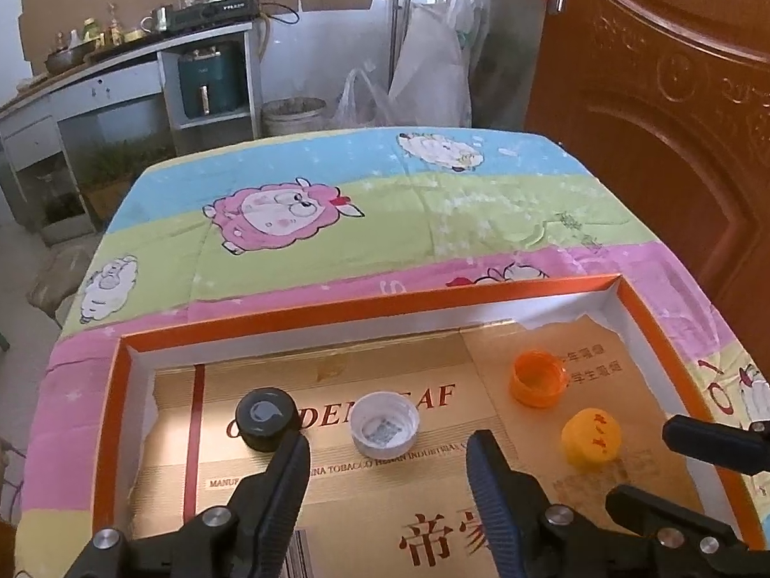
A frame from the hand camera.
> If an object at the centre and the black cap at (265, 412) were listed from left to right, would the black cap at (265, 412) be listed before or after the centre object?
before
> Scanning the image like a line of Arabic text, which would you come to first, the black cap at (265, 412) or the white cap at (382, 421)?
the white cap
